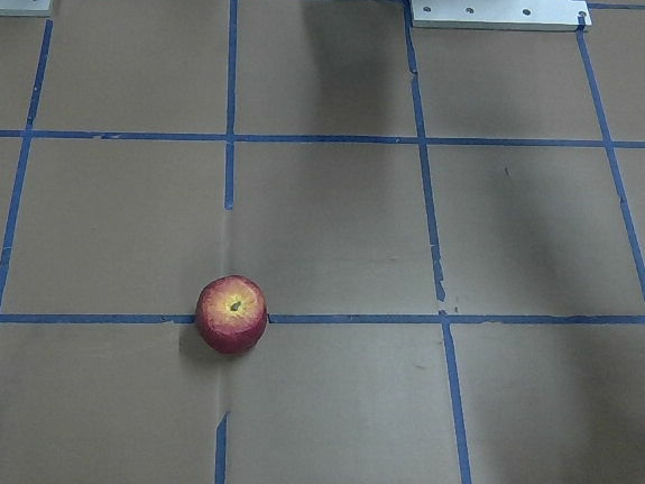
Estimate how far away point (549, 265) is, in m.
0.906
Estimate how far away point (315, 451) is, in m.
0.788
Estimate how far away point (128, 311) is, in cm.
85.2
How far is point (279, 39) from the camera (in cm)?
105.0
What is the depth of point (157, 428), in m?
0.793
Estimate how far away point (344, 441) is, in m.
0.795
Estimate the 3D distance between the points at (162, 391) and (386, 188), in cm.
35.5
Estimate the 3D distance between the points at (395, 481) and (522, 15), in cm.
65.4
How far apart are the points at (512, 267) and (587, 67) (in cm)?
33.1
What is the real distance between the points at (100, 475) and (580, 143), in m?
0.688
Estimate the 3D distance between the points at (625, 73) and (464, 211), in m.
0.321
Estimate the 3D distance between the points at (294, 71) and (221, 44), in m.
0.104
